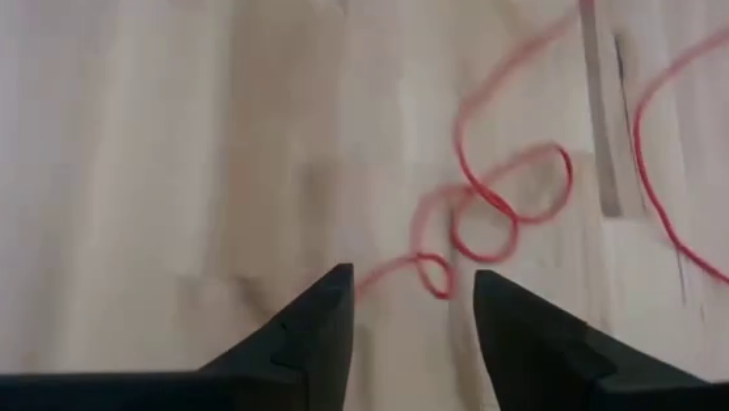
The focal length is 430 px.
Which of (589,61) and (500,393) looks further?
(589,61)

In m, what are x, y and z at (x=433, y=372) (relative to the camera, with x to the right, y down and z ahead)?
(0.027, 0.066, 0.166)

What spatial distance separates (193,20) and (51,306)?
133 millimetres

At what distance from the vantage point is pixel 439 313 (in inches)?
6.74

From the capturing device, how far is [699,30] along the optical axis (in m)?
0.21

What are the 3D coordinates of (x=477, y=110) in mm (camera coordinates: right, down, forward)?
(52, -43, 192)

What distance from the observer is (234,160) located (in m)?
0.18

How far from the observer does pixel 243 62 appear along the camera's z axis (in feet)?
0.63

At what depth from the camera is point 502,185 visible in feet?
0.61

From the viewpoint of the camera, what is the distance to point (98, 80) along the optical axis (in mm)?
186

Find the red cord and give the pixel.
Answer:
(500, 210)

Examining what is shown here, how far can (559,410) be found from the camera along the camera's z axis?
66 mm

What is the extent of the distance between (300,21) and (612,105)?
0.15 metres

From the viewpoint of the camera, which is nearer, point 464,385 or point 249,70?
point 464,385

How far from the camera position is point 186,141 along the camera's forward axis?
182 mm

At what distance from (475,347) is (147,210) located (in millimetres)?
144

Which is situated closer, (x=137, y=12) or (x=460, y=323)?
(x=460, y=323)

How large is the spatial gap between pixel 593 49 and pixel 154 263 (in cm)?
22.1
